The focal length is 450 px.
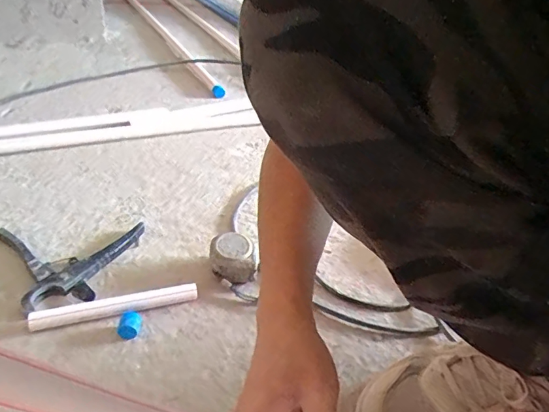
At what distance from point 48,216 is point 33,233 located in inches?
1.57

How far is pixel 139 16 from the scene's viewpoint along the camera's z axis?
5.626ft

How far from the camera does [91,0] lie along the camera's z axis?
54.47 inches

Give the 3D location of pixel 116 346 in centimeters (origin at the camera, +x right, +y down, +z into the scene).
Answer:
(-17.3, 15.3, 49.7)

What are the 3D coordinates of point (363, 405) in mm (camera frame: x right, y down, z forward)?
(86, 193, 440)

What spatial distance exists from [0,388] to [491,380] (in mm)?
396

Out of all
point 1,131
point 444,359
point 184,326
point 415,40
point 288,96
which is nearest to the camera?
point 415,40

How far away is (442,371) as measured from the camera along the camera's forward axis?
0.442m

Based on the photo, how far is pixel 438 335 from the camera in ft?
1.828

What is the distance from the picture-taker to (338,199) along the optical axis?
0.279m

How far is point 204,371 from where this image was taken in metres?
0.486

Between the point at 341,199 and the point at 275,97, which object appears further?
the point at 341,199

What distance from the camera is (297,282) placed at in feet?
1.313

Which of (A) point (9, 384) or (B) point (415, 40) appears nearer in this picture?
(A) point (9, 384)

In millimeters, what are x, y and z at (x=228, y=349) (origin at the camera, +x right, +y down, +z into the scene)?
(-52, 162, 513)

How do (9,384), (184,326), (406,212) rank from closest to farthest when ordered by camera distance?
(9,384) < (406,212) < (184,326)

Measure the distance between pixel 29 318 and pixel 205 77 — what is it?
89.3 cm

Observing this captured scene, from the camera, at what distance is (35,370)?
169 mm

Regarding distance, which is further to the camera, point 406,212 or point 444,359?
point 444,359

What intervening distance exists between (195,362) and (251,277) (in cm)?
13.4

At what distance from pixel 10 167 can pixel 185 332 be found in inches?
18.11

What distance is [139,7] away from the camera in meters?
1.759

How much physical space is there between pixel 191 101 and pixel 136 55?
0.446 m
